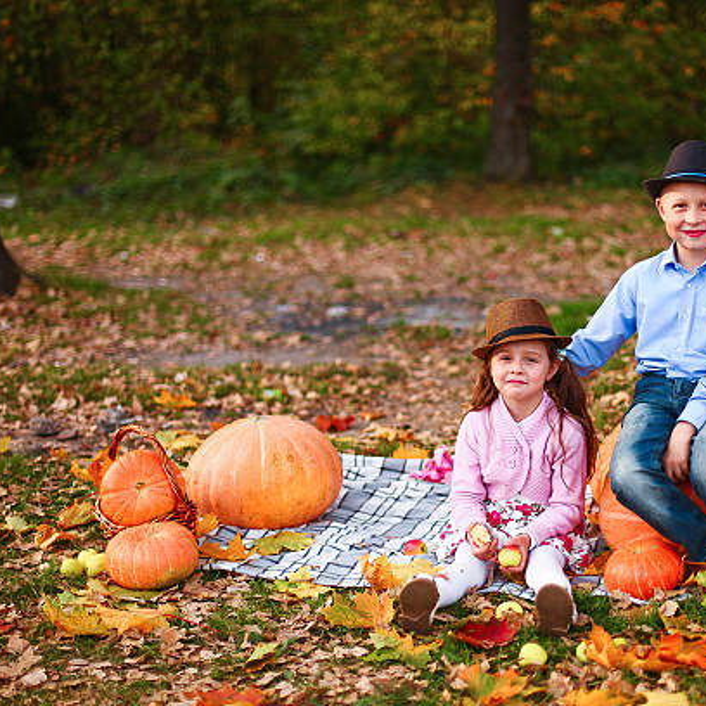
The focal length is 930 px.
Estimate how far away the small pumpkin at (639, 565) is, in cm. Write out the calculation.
Edge pixels: (603, 569), (685, 569)
Actual span ≈ 36.5 cm
Apparent span = 685 - 603 = 82 px
Depth = focal length * actual span / apparent span = 930 * 36.5 / 82 = 414.0 cm
